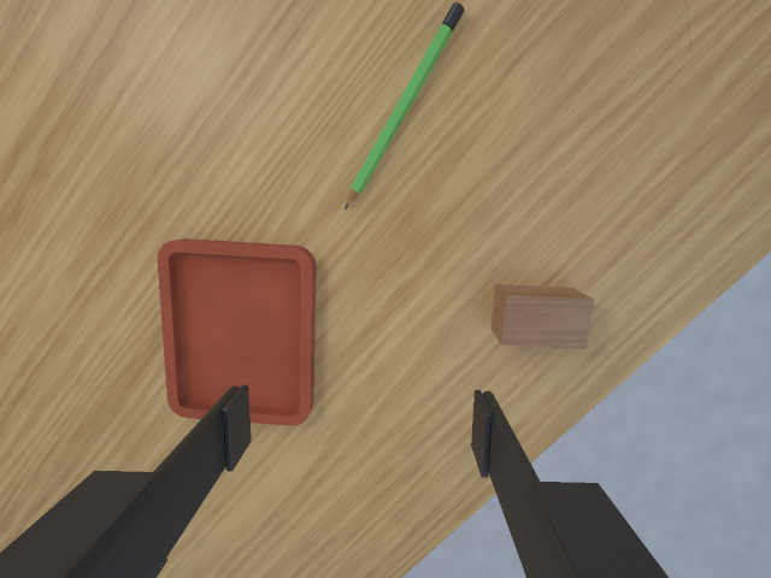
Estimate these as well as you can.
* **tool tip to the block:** 13.6 cm.
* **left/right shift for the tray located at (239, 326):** 9.0 cm left.
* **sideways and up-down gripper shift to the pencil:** 1.8 cm right, then 12.9 cm up.
